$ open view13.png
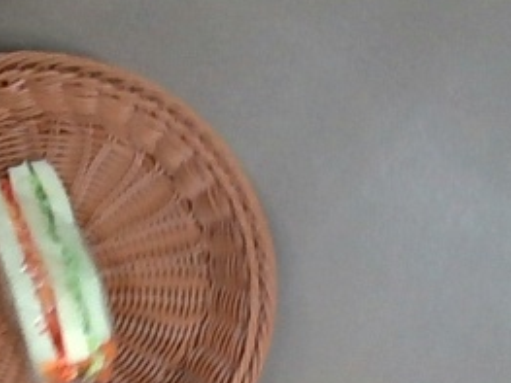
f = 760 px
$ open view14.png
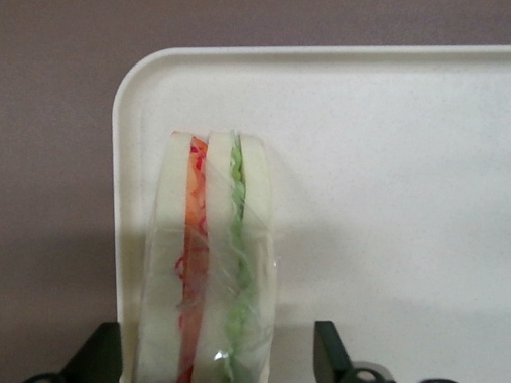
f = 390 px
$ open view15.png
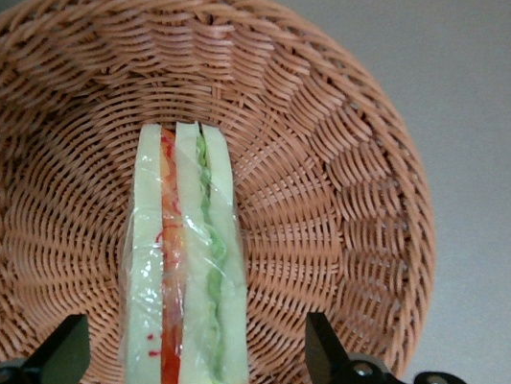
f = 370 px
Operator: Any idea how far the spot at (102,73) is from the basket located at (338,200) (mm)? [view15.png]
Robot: 159
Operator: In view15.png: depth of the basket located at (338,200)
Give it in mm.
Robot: 229
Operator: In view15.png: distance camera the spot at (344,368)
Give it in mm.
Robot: 108
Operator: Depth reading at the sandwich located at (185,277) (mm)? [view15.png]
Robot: 151
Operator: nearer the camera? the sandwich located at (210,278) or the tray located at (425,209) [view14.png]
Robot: sandwich
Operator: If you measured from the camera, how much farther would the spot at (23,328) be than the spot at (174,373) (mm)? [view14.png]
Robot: 87
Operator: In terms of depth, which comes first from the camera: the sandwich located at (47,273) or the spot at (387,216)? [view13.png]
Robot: sandwich located at (47,273)
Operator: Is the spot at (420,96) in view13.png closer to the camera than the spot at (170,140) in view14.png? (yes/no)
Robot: No.
